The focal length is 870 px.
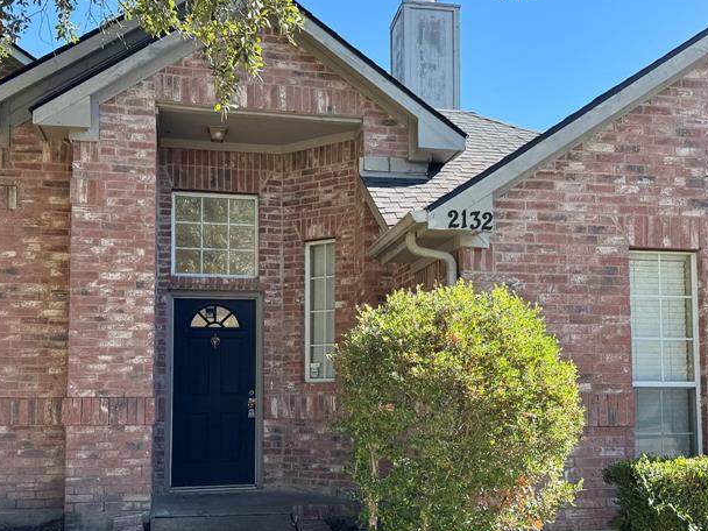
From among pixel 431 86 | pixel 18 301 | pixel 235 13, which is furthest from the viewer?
pixel 431 86

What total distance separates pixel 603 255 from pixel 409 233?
1908 millimetres

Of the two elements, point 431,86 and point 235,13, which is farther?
point 431,86

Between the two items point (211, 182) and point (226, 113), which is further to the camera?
point (211, 182)

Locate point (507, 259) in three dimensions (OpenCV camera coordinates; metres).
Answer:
(1.43, -0.06, 8.03)

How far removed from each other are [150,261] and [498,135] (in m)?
5.21

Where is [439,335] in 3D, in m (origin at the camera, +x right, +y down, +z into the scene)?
(0.61, 0.50, 6.11)

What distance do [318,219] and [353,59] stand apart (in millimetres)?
1960

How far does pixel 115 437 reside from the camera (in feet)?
28.4

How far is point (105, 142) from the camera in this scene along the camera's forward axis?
8905 mm

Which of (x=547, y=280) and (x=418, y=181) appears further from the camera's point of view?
(x=418, y=181)

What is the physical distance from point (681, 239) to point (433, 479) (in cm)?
395

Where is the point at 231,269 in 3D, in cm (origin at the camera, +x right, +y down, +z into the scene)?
(-149, 5, 1060)

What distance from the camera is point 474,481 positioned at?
237 inches

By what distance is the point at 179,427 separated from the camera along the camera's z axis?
10.3 meters

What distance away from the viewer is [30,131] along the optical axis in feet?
30.9

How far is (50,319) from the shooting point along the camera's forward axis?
9257 millimetres

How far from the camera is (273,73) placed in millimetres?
9547

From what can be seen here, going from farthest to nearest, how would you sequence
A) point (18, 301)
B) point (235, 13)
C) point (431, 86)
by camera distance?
point (431, 86), point (18, 301), point (235, 13)

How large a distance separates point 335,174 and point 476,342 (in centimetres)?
467

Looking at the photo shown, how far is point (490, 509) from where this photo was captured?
20.3ft

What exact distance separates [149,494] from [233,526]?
0.90 metres

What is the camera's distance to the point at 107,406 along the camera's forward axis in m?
8.65
